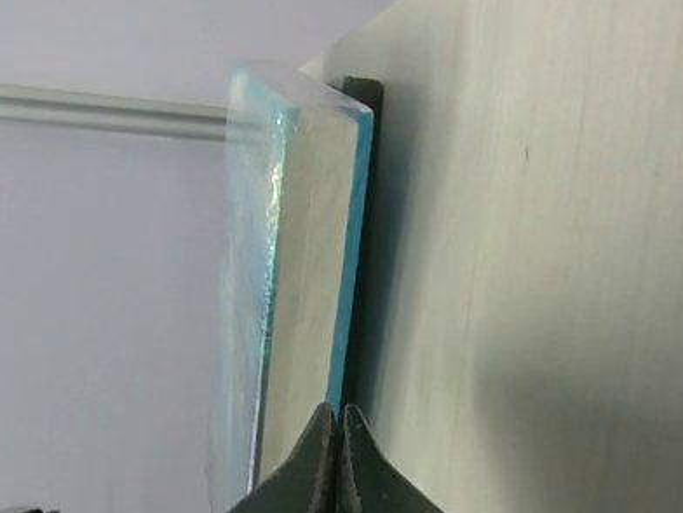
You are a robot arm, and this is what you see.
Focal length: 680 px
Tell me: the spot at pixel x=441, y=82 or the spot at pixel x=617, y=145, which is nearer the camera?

spot at pixel x=617, y=145

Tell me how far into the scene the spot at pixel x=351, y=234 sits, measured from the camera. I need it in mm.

213

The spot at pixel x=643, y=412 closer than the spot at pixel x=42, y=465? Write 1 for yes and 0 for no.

1

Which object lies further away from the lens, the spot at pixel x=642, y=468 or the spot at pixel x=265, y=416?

spot at pixel x=265, y=416

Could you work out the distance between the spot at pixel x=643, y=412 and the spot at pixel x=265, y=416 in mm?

139

